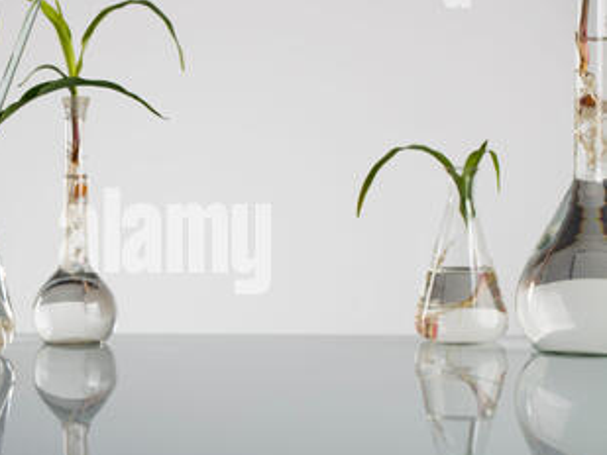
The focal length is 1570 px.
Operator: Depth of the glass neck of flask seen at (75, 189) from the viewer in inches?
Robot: 42.8 inches.
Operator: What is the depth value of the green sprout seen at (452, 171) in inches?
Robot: 43.2 inches.
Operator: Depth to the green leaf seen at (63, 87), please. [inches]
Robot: 39.3 inches.
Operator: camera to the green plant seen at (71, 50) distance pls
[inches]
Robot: 44.9 inches.
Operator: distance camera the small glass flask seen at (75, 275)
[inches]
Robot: 42.2 inches.
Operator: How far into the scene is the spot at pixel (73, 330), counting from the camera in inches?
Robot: 42.8 inches.
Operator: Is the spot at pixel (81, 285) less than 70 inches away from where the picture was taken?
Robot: Yes.
